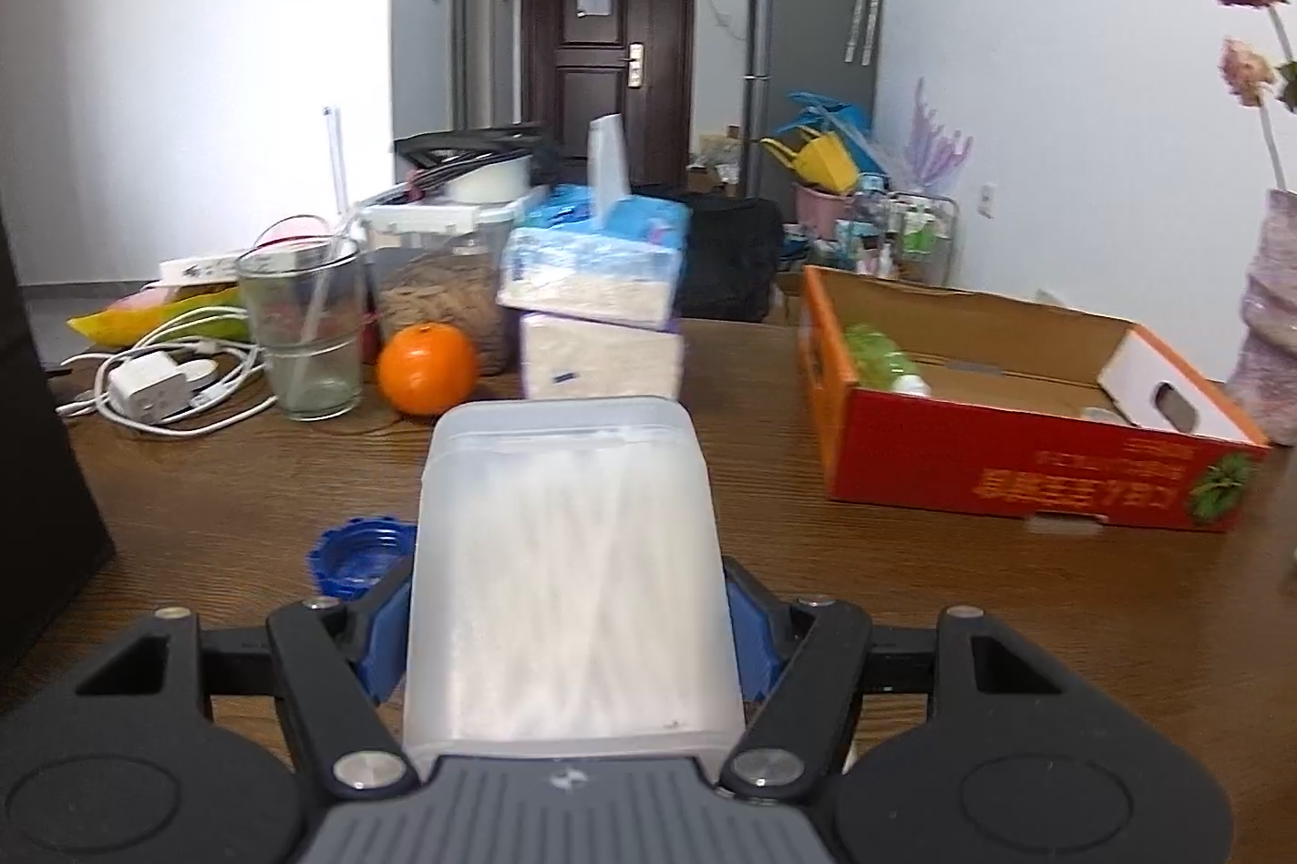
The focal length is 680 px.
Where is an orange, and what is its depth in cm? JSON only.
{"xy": [427, 371], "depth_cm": 41.2}
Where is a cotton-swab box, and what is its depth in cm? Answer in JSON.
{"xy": [567, 571], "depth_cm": 11.8}
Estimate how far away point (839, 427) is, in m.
0.34
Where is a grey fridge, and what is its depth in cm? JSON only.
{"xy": [813, 61], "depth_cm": 255.5}
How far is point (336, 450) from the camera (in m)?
0.40
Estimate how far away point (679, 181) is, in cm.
445.0
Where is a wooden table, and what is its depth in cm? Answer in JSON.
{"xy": [1046, 586], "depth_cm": 28.2}
